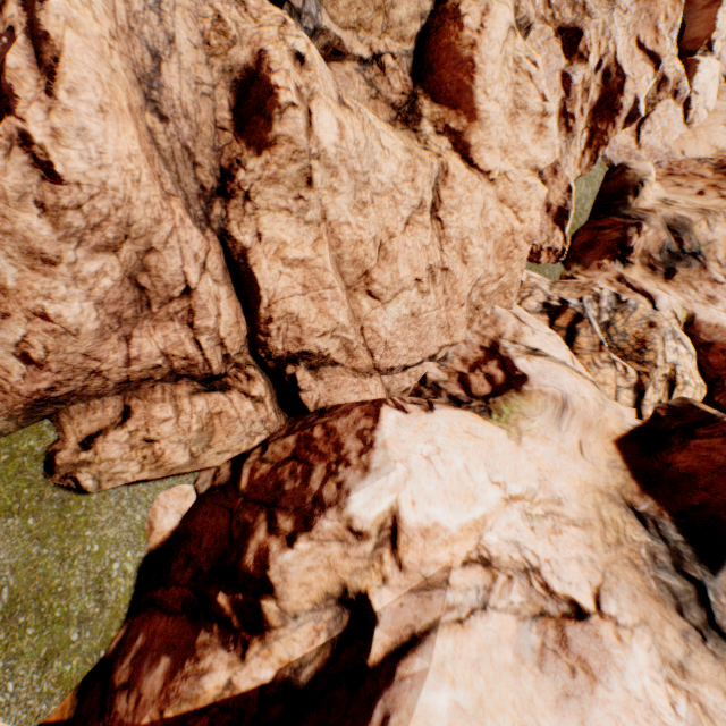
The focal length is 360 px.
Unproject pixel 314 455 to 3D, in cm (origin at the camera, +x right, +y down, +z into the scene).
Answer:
(-68, 131, 512)

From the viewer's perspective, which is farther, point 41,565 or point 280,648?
point 41,565

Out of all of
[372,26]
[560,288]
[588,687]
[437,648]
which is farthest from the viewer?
[560,288]

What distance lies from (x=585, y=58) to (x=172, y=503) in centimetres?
1305

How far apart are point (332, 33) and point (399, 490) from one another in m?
6.97

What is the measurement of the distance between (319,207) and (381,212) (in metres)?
1.10

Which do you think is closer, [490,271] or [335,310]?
[335,310]

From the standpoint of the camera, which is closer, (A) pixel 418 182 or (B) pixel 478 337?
(A) pixel 418 182

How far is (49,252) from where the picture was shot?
401 centimetres

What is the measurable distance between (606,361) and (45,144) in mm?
9550

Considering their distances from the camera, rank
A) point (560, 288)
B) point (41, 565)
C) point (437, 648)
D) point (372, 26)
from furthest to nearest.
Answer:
point (560, 288) > point (372, 26) > point (41, 565) > point (437, 648)

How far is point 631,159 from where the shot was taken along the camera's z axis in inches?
460

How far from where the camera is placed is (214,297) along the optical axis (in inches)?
214

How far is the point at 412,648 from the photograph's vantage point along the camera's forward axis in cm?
389

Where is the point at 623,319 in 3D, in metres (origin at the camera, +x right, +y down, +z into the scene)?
(6.03, -1.01, 8.41)

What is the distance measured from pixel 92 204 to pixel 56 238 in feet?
1.79

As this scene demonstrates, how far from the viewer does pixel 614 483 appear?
673cm

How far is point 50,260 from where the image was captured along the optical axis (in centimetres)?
406

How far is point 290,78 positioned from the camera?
16.0 ft

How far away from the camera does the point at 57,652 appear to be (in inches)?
179

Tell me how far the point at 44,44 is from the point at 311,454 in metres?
5.26

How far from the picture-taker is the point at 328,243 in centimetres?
597

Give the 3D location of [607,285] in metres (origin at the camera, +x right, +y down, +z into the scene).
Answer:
(6.34, -2.02, 9.41)
